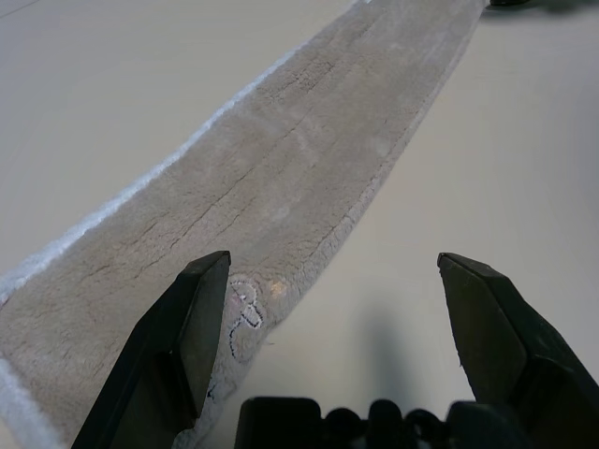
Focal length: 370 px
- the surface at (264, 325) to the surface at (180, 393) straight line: 3.7 in
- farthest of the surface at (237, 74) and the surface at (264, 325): the surface at (237, 74)
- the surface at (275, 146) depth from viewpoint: 9.1 in
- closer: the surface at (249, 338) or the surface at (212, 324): the surface at (212, 324)
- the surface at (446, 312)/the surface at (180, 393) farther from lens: the surface at (446, 312)
